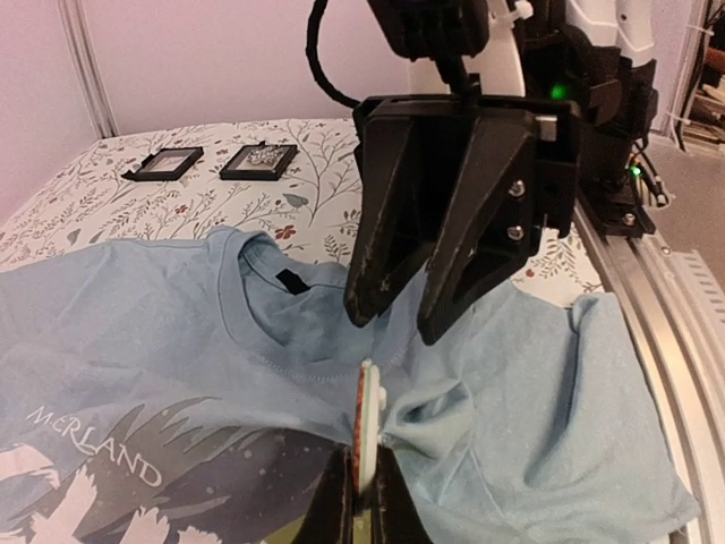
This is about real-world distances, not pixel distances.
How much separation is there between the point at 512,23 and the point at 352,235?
214mm

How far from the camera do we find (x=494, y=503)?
15.0cm

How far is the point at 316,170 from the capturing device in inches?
15.63

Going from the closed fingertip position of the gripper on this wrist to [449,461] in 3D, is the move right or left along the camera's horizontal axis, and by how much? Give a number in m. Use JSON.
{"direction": "right", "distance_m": 0.044}

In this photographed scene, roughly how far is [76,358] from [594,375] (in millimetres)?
336

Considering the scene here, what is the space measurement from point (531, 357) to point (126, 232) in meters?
0.368

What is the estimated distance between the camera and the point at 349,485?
0.246 ft

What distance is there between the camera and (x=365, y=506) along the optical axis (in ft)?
0.239

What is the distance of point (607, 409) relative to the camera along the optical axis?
16.8 centimetres

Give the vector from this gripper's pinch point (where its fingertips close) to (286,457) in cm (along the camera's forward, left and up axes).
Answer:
(8.4, 3.7, -4.4)

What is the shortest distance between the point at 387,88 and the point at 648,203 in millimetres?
383

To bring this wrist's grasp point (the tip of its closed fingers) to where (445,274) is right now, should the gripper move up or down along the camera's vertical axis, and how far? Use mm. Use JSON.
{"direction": "up", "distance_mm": 50}

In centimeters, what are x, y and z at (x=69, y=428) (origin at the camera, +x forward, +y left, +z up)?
(18.1, 18.2, -10.2)

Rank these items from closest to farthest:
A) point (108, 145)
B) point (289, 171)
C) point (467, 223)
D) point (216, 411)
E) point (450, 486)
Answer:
point (467, 223) → point (450, 486) → point (216, 411) → point (289, 171) → point (108, 145)

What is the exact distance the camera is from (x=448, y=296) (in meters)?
0.110

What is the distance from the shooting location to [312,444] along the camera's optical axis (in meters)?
0.182

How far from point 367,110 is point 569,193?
9.5 centimetres

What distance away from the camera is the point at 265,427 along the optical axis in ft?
0.623

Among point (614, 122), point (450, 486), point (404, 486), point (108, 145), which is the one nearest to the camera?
point (404, 486)

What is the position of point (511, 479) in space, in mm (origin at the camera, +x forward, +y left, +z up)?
(158, -74, -103)

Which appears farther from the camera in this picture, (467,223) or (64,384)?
(64,384)

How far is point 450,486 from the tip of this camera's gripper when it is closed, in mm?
96

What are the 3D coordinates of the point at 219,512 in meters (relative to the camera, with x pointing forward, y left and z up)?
(0.154, 0.068, -0.120)

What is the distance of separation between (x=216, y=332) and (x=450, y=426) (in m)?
0.155

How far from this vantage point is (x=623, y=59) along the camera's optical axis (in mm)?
235

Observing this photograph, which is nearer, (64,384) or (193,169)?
(64,384)

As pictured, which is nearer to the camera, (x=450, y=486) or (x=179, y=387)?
(x=450, y=486)
